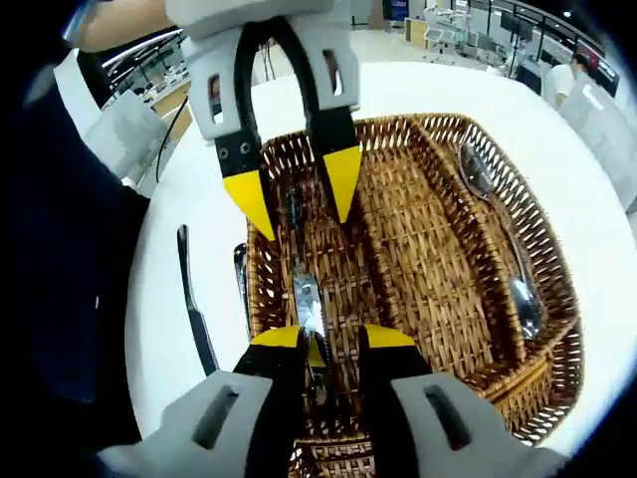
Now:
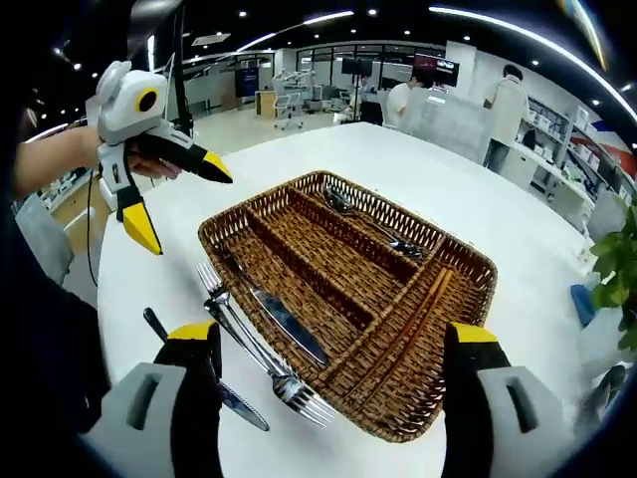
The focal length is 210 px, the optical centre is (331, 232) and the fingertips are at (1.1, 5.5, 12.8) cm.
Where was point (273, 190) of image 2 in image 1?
[387, 119]
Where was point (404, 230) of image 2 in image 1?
[540, 267]
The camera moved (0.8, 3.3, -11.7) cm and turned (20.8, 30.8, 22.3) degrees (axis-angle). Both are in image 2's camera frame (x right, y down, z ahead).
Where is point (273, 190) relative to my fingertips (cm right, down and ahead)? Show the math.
Match in image 1: (387, 119)
Lens distortion: too large to triangulate
Depth ≈ 33.0 cm
Right of the camera ≈ -9.5 cm
Down from the camera ≈ -6.9 cm
Offset = (right, down, depth) − fingertips = (-9.5, -6.9, 33.0) − (1.1, 5.5, 12.8) = (-10.6, -12.4, 20.2) cm
Between the fingers? no
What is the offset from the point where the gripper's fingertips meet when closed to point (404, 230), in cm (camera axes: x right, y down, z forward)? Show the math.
Match in image 1: (540, 267)
Lens distortion: too large to triangulate
Depth ≈ 31.5 cm
Right of the camera ≈ 11.5 cm
Down from the camera ≈ -0.3 cm
Offset = (right, down, depth) − fingertips = (11.5, -0.3, 31.5) − (1.1, 5.5, 12.8) = (10.4, -5.8, 18.7) cm
Between the fingers? no
